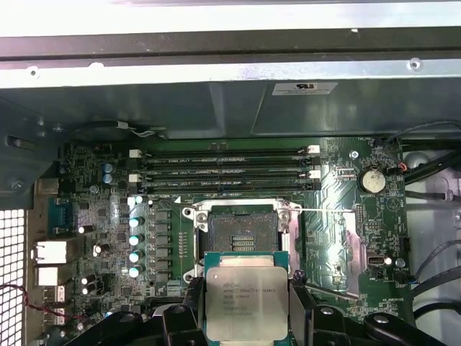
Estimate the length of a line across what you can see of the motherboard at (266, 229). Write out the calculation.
Real size ≈ 30.0 cm
Edges: (47, 239), (406, 224)
Apparent size = sqrt((406 - 47)^2 + (239 - 224)^2) = 359 px
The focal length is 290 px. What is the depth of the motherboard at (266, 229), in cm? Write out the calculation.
Distance = focal length * real size / apparent size = 290 * 30.0 / 359 = 24.2 cm
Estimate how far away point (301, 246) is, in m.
0.246
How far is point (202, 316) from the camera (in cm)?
13.3
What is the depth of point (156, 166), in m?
0.249
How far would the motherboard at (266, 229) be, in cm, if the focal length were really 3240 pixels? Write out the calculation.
Distance = focal length * real size / apparent size = 3240 * 30.0 / 359 = 270.8 cm
